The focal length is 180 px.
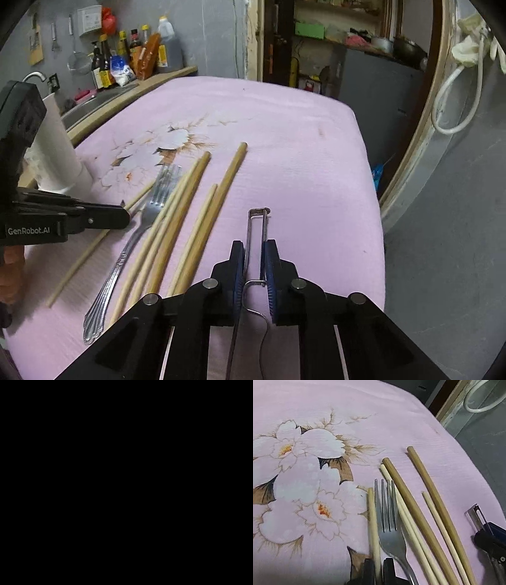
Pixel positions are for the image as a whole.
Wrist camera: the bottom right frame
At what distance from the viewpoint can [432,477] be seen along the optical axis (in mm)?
212

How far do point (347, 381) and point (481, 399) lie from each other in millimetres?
756

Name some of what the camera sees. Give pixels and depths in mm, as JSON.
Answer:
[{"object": "pale chopstick", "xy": [372, 524], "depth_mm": 141}, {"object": "peeler", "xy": [475, 515], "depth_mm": 189}, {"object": "pink flowered cloth", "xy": [286, 404], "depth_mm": 203}, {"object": "steel fork", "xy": [389, 537], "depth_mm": 140}]

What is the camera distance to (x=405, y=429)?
264mm

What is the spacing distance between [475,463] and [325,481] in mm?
856

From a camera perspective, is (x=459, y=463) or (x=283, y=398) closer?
(x=283, y=398)

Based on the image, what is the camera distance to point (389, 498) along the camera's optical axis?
0.543 ft

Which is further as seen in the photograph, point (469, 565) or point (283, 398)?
point (283, 398)

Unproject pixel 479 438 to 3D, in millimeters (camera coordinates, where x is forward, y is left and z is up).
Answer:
(804, -491, 236)

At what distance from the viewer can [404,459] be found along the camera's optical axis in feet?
0.704

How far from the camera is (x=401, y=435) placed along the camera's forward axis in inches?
9.84

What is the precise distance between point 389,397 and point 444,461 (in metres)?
0.177

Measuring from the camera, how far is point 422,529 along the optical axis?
0.156 m

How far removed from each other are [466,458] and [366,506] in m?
0.215

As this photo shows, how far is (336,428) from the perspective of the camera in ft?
0.674

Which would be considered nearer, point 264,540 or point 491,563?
point 264,540

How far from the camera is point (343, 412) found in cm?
23.4

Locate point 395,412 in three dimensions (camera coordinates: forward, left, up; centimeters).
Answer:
(29.3, -2.6, 11.7)
